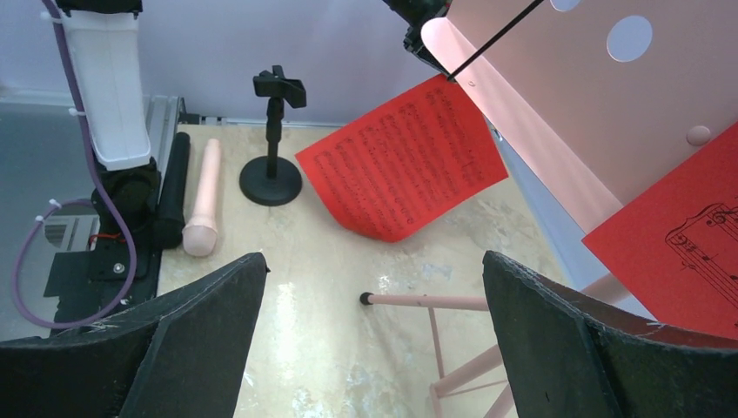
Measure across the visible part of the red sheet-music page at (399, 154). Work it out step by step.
Real size ~ 20.5 cm
Opposite edges: (374, 110), (435, 218)
Apparent size = sqrt((435 - 374)**2 + (218 - 110)**2) = 124 px
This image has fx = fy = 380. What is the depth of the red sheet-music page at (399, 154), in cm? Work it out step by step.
Distance from the camera = focal length * real size / apparent size = 380 * 20.5 / 124 = 62.8 cm
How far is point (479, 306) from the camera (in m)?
0.377
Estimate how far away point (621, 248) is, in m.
0.173
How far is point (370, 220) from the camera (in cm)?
64.1
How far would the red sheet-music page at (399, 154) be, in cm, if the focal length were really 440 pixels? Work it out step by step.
Distance from the camera = focal length * real size / apparent size = 440 * 20.5 / 124 = 72.7 cm
